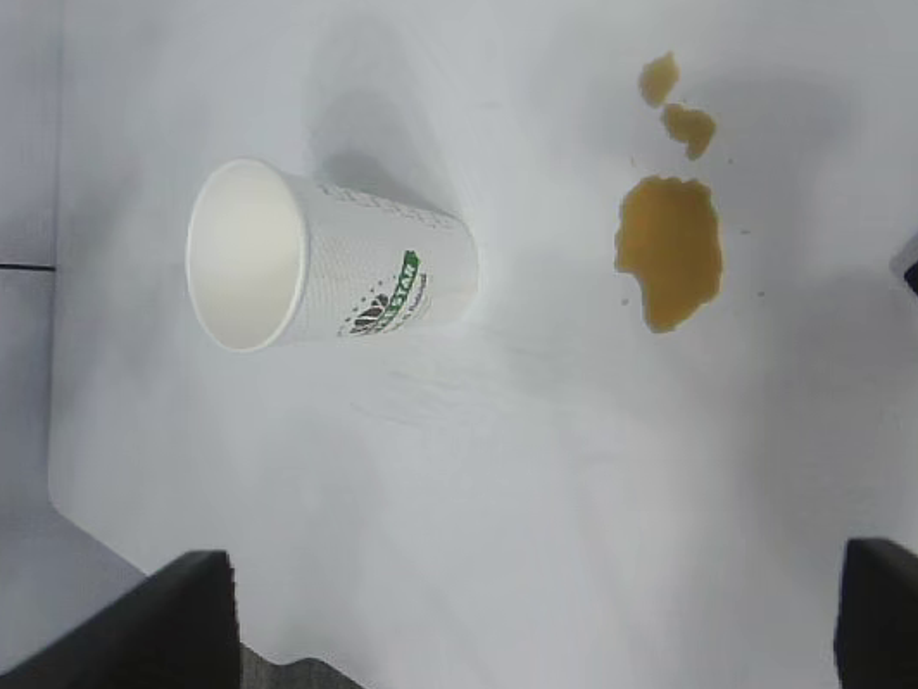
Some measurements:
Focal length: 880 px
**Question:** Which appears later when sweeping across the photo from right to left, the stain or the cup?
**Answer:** The cup

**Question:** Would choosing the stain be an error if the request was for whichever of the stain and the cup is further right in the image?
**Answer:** No

